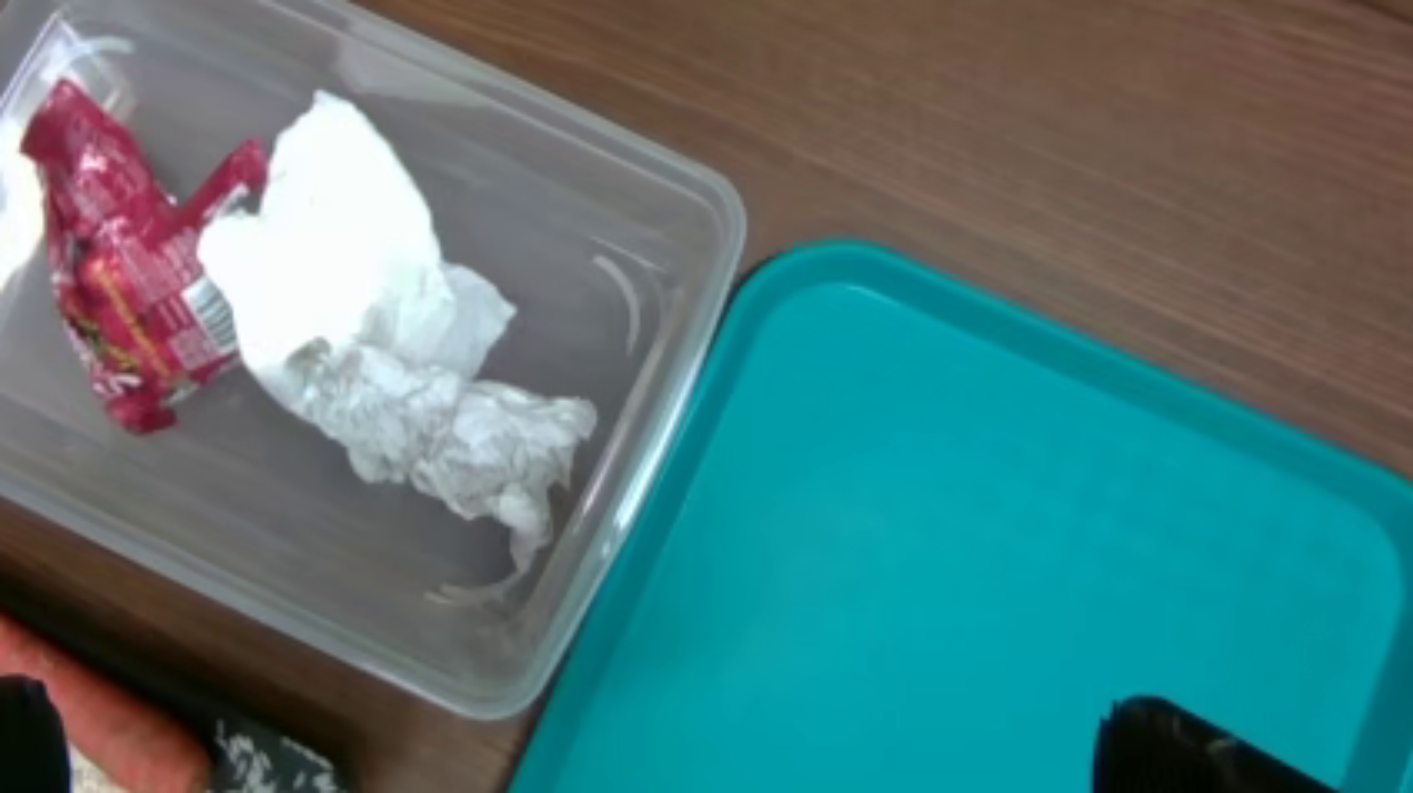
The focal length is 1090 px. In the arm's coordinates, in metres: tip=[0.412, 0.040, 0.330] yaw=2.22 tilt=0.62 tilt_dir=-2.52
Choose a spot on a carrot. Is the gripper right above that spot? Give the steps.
Carrot: at (138, 748)
Spot straight below the gripper: (563, 588)
Gap right in the image ≈ -0.155 m
Gap up in the image ≈ -0.062 m
Image right, in the arm's axes = (cos(yaw), sin(yaw)) = (cos(2.22), sin(2.22)) = (-0.605, 0.797)
Image up, in the arm's axes = (-sin(yaw), cos(yaw)) = (-0.797, -0.605)
Move = gap right × image right + gap up × image up = -0.155 × (-0.605, 0.797) + (-0.062) × (-0.797, -0.605) = (0.143, -0.086) m
Target = tip + move = (0.412, 0.040) + (0.143, -0.086) = (0.555, -0.046) m
Length of the move = √(0.143² + (-0.086)²) = 0.167 m
Lined up (within 0.02 m)? 0.167 ≥ 0.02, so no
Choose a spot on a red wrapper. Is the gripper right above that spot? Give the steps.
Red wrapper: at (148, 318)
Spot straight below the gripper: (563, 588)
Gap right in the image ≈ -0.157 m
Gap up in the image ≈ 0.097 m
Image right, in the arm's axes = (cos(yaw), sin(yaw)) = (cos(2.22), sin(2.22)) = (-0.605, 0.797)
Image up, in the arm's axes = (-sin(yaw), cos(yaw)) = (-0.797, -0.605)
Move = gap right × image right + gap up × image up = -0.157 × (-0.605, 0.797) + 0.097 × (-0.797, -0.605) = (0.018, -0.184) m
Target = tip + move = (0.412, 0.040) + (0.018, -0.184) = (0.430, -0.144) m
Length of the move = √(0.018² + (-0.184)²) = 0.185 m
Lined up (within 0.02 m)? 0.185 ≥ 0.02, so no
